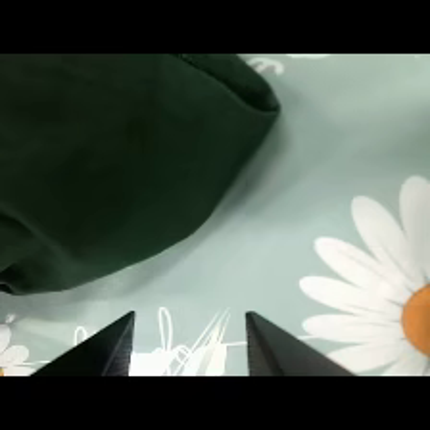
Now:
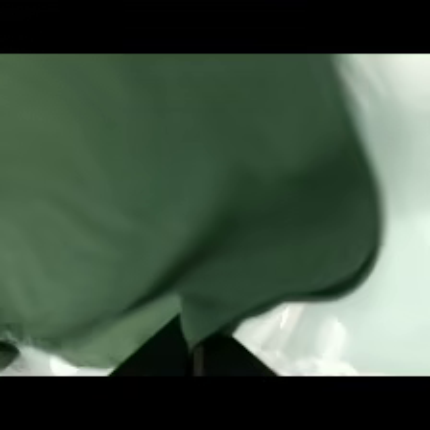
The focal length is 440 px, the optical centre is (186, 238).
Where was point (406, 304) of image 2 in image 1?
[213, 272]
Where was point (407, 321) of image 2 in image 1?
[220, 287]
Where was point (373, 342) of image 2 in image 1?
[205, 315]
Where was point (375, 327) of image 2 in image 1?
[201, 300]
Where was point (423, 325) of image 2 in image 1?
[231, 287]
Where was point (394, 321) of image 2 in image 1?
[211, 290]
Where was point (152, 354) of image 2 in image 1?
on the gripper
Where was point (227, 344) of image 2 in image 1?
on the gripper
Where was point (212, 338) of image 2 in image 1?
on the gripper
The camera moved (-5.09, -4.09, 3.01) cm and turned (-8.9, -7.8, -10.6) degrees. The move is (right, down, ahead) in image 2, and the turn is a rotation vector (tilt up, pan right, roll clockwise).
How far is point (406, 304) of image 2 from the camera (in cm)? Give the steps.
Match in image 1: (213, 272)
Lens distortion: small
Corrected for the turn = (213, 272) rotated by (8.9, 7.8, 10.6) degrees = (273, 214)
Disparity in x = 273 - 406 = -133 px
Pixels from centre = 273 - 186 = 87 px
Depth = (focal length × move right - pixels from centre × move ahead) / disparity = (440 × (-5.09) - 87 × 3.01) / (-133) = (-2239.6 - 261.87) / (-133) = -2501.47 / (-133) = 18.8 cm
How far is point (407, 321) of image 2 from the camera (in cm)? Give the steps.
Match in image 1: (220, 287)
Lens distortion: small
Corrected for the turn = (220, 287) rotated by (8.9, 7.8, 10.6) degrees = (277, 230)
Disparity in x = 277 - 407 = -130 px
Pixels from centre = 277 - 186 = 91 px
Depth = (focal length × move right - pixels from centre × move ahead) / disparity = (440 × (-5.09) - 91 × 3.01) / (-130) = (-2239.6 - 273.91) / (-130) = -2513.51 / (-130) = 19.3 cm
